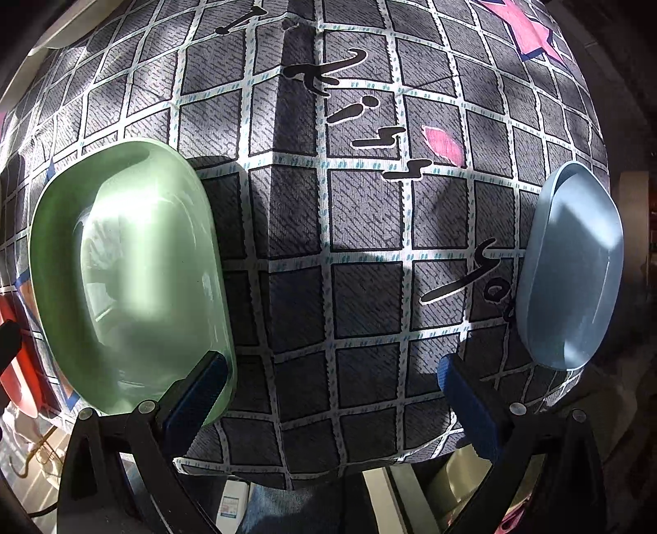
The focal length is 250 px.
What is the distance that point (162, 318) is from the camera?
11.1 centimetres

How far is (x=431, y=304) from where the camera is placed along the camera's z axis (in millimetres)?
124

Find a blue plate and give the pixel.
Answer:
(570, 267)

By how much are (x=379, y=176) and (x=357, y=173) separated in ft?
0.034

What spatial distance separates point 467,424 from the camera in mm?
77

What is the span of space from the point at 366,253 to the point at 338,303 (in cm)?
2.7

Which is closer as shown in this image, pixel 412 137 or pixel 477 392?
pixel 477 392

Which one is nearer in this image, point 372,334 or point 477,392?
point 477,392

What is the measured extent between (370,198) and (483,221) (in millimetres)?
63

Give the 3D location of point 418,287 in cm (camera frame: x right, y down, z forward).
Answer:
(4.4, 0.3, 12.1)

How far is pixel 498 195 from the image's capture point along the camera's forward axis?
112 mm

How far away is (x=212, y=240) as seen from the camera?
9.7cm

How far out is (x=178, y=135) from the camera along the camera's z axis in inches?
3.87

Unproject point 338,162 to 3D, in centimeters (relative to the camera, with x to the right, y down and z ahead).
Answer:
(0.3, -5.4, 10.7)

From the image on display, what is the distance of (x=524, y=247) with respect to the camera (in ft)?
0.388

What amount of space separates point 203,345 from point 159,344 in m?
0.031

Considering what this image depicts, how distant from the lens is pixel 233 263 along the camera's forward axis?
0.111 metres
